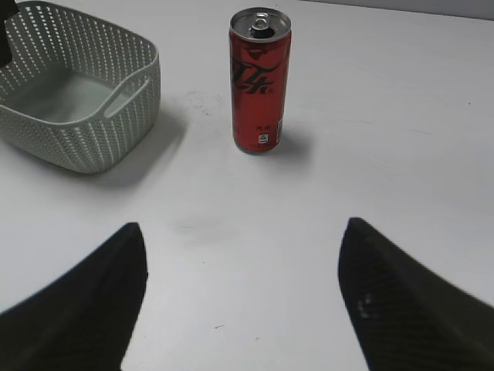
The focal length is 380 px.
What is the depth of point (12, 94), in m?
0.453
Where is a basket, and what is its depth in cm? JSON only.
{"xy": [86, 131], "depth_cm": 34.7}
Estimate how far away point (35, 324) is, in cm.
6.8
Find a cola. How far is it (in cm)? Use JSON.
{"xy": [260, 81], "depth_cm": 34.2}
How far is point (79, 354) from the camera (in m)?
0.073
